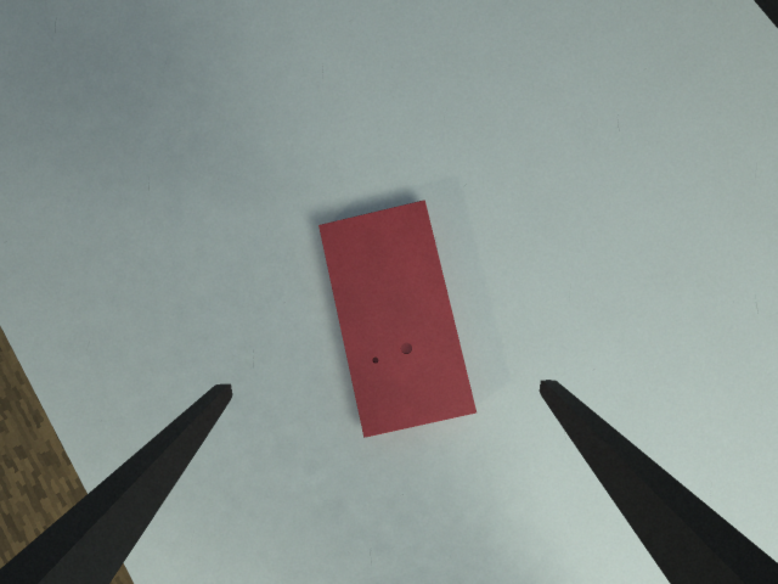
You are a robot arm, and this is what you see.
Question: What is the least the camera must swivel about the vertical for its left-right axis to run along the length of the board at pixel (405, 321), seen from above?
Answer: 77 deg

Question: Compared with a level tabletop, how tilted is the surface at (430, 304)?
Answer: 0 deg

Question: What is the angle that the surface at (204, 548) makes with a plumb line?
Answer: 90 deg

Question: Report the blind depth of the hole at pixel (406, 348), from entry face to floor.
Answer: 4 millimeters

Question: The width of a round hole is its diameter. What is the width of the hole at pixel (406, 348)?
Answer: 9 millimeters

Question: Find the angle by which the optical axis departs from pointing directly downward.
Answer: 5 deg

